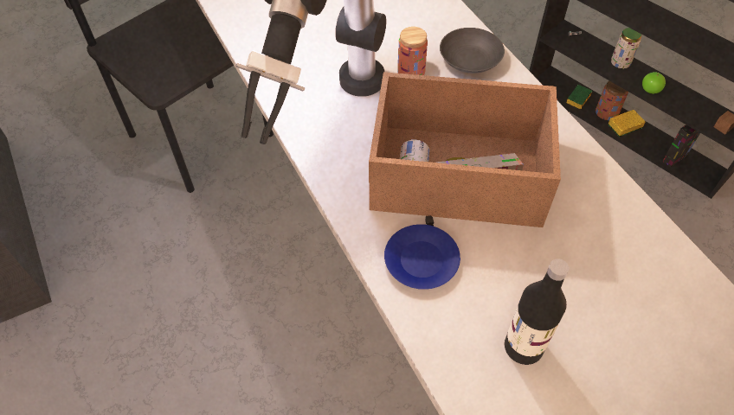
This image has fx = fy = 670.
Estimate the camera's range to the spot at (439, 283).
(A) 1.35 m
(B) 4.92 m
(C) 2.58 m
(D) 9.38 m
A
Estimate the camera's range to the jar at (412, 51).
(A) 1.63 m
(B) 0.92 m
A
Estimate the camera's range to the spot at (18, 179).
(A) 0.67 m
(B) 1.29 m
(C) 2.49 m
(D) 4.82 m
C
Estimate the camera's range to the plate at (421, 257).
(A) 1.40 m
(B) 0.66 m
A
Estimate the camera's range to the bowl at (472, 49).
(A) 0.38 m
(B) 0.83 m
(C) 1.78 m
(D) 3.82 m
C
